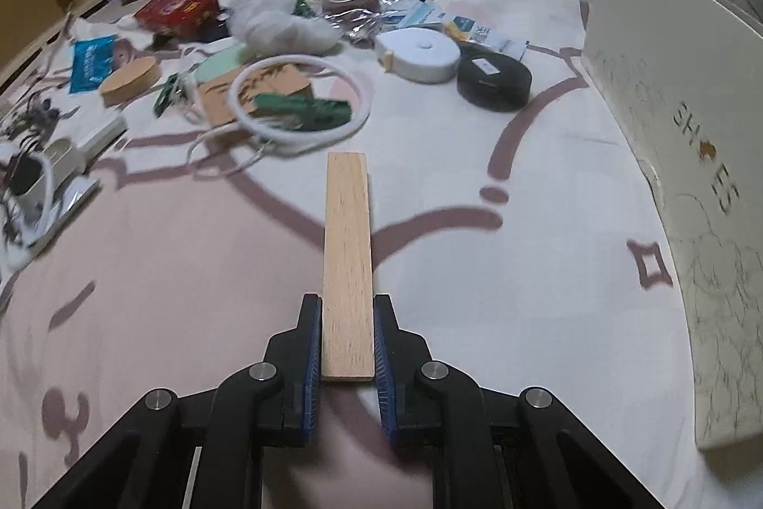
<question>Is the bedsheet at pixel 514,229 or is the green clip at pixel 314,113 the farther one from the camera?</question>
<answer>the green clip</answer>
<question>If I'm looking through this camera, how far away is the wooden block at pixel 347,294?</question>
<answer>roughly 0.112 meters</answer>
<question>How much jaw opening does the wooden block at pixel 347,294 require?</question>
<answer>roughly 0.016 meters</answer>
